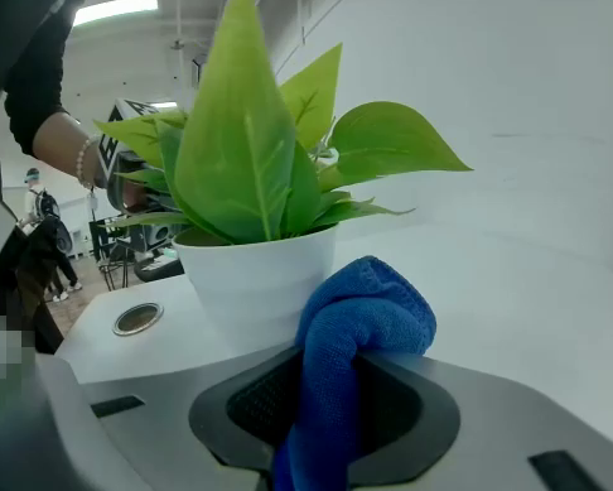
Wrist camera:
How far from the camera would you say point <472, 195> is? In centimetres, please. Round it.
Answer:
44
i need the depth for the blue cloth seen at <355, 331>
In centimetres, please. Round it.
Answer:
8
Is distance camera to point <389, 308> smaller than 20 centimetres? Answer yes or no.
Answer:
yes
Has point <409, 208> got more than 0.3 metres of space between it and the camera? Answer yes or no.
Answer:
yes
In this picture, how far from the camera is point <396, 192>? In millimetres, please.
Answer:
719
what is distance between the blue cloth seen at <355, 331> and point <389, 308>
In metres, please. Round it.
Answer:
0.02
